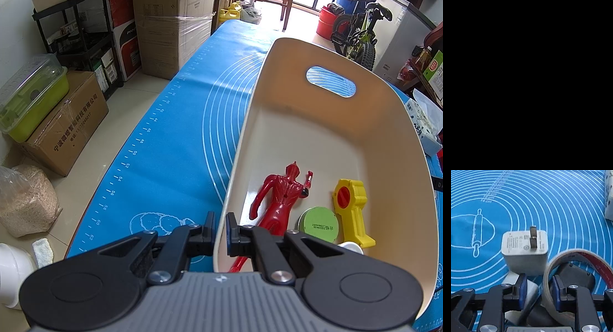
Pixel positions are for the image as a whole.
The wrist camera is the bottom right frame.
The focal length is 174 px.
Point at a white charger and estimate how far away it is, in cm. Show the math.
Pixel: (523, 253)
Endpoints: (501, 251), (547, 251)
Size in the image = 547 − 501 = 46 px
Actual size ≈ 4.5 cm
Depth = focal length × actual size ÷ size in the image = 174 × 4.5 ÷ 46 = 17.0 cm
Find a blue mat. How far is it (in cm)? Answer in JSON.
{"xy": [553, 193], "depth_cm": 28.9}
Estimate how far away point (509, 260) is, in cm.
16.8
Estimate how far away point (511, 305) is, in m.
0.09
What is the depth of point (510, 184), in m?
0.31
